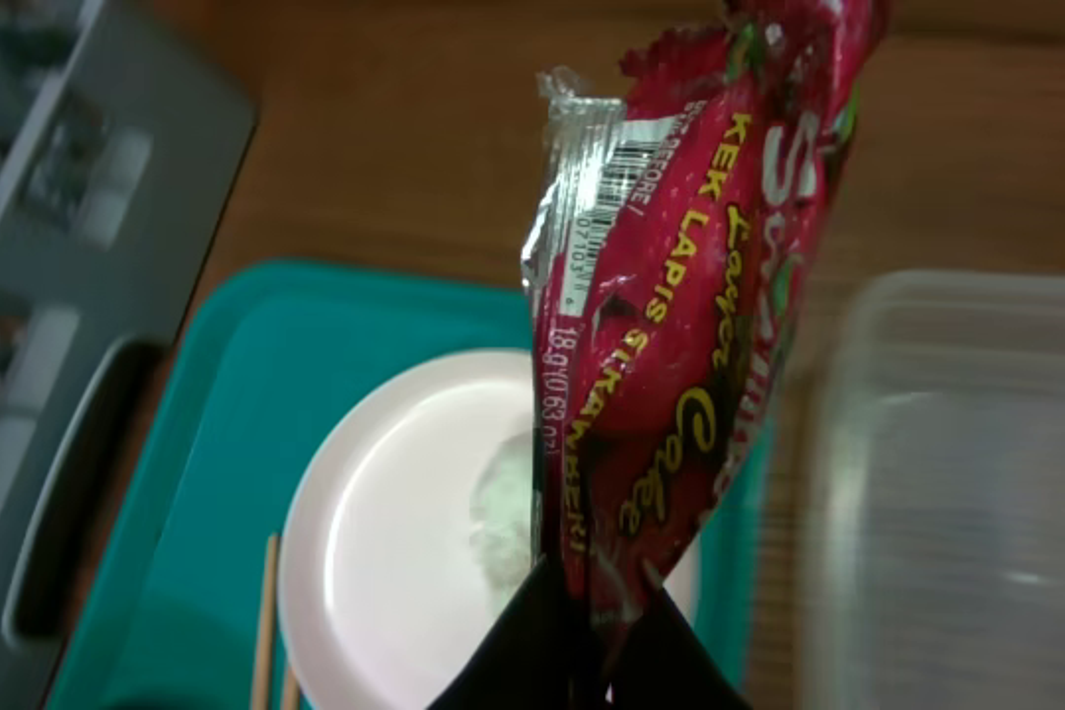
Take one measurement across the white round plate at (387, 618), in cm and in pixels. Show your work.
Physical span ~ 8.4 cm
Opposite edges: (291, 505), (469, 539)
Span in pixels = sqrt((469 - 291)**2 + (539 - 505)**2) = 181 px
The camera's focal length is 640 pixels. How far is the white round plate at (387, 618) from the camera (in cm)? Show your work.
Distance = focal length * physical span / span in pixels = 640 * 8.4 / 181 = 29.7 cm
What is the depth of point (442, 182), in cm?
36.0
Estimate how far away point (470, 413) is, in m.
0.308
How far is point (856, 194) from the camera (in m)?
0.325
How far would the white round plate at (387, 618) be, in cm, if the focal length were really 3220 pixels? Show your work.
Distance = focal length * physical span / span in pixels = 3220 * 8.4 / 181 = 149.4 cm
